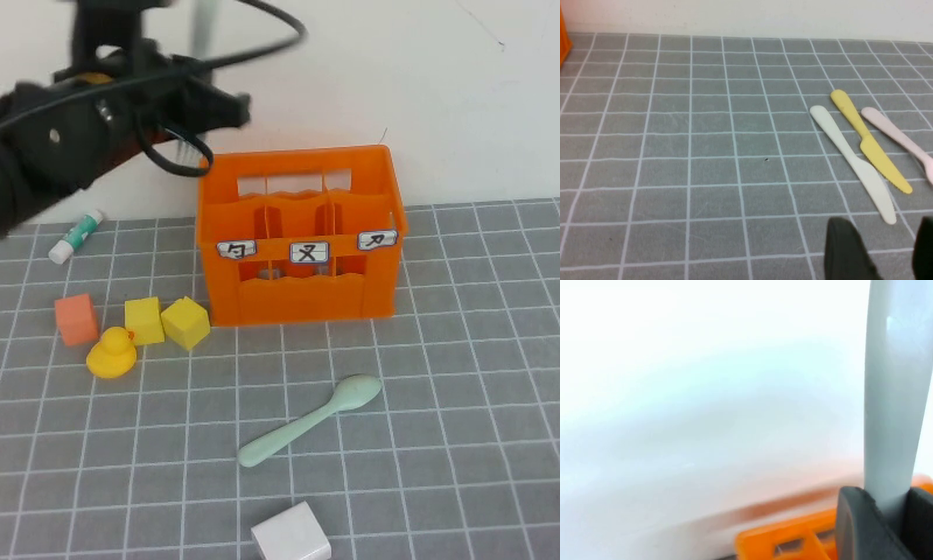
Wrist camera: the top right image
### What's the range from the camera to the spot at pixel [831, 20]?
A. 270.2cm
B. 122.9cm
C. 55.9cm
C

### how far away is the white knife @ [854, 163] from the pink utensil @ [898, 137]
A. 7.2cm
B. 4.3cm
A

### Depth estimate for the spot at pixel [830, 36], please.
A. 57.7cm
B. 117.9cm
A

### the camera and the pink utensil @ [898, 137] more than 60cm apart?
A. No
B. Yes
A

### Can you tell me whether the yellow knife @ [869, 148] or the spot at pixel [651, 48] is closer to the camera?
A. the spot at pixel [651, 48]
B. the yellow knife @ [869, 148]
B

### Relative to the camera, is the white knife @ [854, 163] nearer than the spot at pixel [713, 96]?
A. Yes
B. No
A

